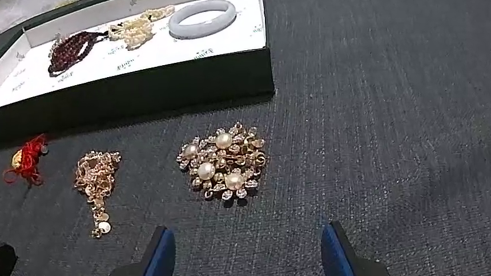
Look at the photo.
How wide is the pearl cluster brooch at pixel <226, 162>, for grasping purposes?
(1) 10.3 centimeters
(2) 6.5 centimeters
(3) 4.1 centimeters
Answer: (3) 4.1 centimeters
Please report the distance between the lens and the pearl cluster brooch at pixel <226, 162>.
(1) 18.5 centimeters
(2) 69.5 centimeters
(3) 134.8 centimeters
(4) 35.9 centimeters
Answer: (1) 18.5 centimeters
